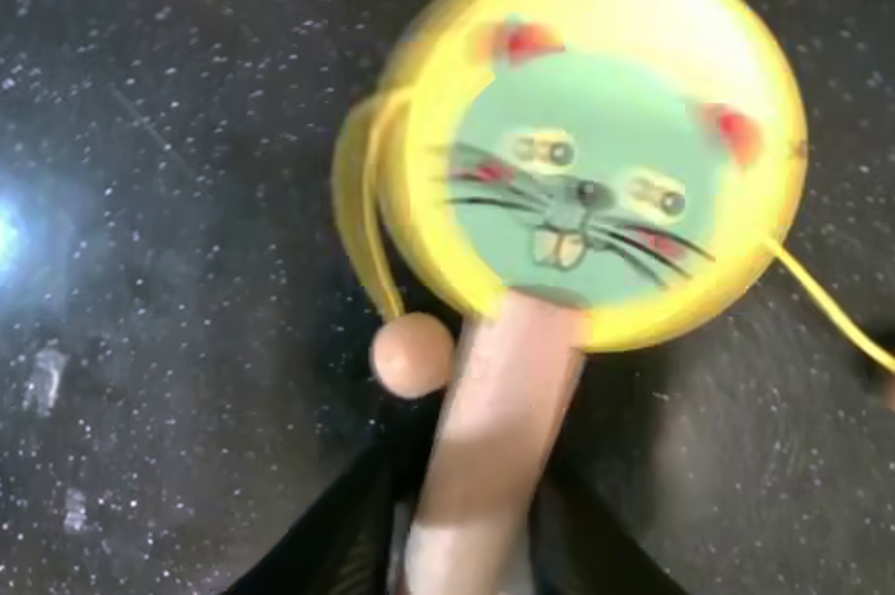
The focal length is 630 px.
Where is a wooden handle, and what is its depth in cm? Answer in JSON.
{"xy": [512, 393], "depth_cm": 7.2}
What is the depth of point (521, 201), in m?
0.068
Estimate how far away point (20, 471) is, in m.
0.096
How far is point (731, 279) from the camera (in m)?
0.072
